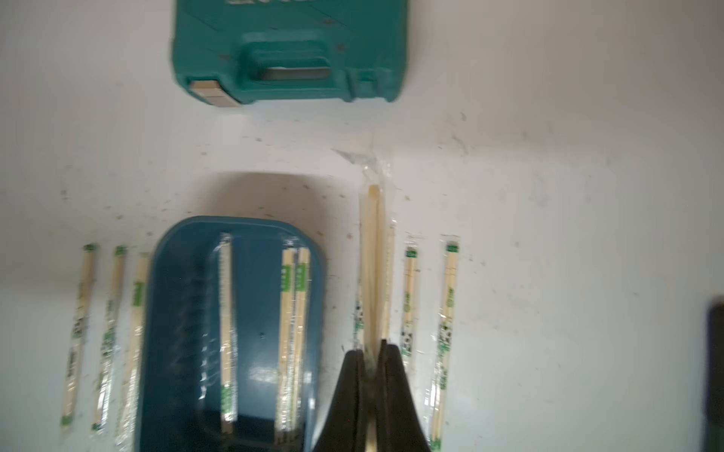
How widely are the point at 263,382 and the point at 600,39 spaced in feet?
1.719

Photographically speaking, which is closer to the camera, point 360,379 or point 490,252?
point 360,379

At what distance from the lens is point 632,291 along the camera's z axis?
26.5 cm

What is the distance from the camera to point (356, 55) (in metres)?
0.249

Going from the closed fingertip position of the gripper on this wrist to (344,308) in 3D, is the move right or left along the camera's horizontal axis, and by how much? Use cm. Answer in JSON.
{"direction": "left", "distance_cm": 2.6}

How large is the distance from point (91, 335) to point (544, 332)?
1.734 ft

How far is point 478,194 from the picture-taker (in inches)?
11.15

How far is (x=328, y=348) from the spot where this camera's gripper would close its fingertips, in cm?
21.3

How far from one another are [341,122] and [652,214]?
1.148 ft

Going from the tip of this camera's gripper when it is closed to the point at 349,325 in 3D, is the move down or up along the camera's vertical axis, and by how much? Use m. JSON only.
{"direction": "down", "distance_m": 0.058}

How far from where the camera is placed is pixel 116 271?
1.025ft

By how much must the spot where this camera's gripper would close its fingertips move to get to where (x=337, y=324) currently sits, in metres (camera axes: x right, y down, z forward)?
(-0.035, 0.057, 0.191)

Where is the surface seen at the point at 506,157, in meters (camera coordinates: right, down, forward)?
(0.156, -0.067, 0.283)

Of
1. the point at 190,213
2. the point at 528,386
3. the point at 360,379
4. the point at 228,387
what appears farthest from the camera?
the point at 190,213

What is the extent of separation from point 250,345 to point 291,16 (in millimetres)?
334

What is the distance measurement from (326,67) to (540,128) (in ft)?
0.809

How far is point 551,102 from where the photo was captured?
283 millimetres

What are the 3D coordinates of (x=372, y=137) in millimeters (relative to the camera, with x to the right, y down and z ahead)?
(6, -93, 296)

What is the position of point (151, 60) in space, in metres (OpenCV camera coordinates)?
(-0.281, -0.196, 0.328)

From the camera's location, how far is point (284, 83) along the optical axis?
27.6 cm

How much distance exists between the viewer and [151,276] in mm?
239

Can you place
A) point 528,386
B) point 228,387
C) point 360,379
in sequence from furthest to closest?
1. point 228,387
2. point 528,386
3. point 360,379

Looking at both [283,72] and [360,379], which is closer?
[360,379]

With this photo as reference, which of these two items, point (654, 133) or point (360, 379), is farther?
point (654, 133)

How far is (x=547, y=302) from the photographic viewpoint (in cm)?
27.1

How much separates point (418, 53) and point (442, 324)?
0.955 ft

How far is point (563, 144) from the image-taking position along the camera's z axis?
0.917 ft
